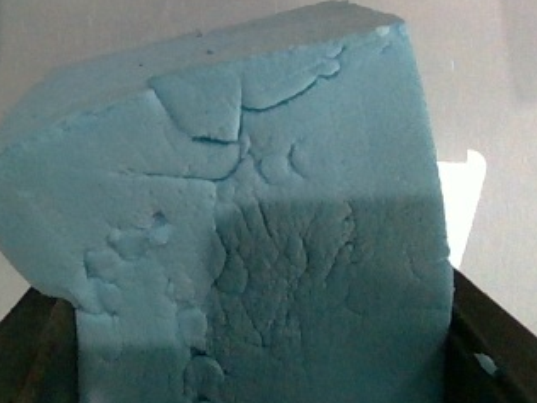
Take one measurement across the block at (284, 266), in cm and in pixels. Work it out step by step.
Actual span ≈ 4.5 cm
Edge pixels: (77, 311), (445, 232)
Span in the image = √((445 - 77)² + (311 - 232)²) = 376 px
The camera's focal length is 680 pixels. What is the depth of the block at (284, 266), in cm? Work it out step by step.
Depth = focal length × actual span / span in the image = 680 × 4.5 / 376 = 8.1 cm
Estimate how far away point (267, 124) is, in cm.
7.9
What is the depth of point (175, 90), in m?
0.078
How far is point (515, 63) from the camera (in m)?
0.144
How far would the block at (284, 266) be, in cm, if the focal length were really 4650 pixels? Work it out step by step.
Depth = focal length × actual span / span in the image = 4650 × 4.5 / 376 = 55.7 cm
